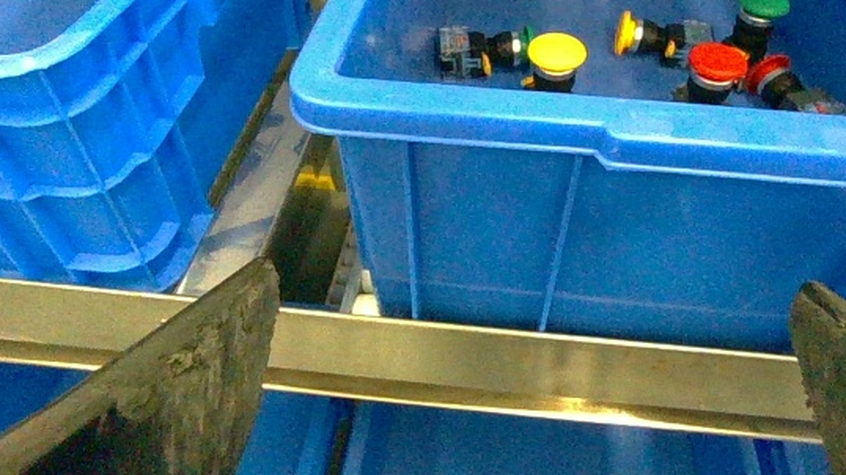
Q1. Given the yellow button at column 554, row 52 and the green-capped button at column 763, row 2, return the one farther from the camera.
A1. I'd go with the green-capped button.

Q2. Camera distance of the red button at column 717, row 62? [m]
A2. Around 0.468 meters.

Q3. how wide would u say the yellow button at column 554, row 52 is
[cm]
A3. 4.2 centimeters wide.

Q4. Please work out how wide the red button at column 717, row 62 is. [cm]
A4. I'd put it at 4.2 centimeters.

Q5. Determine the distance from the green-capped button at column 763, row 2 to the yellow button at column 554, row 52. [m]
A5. The distance is about 0.207 meters.

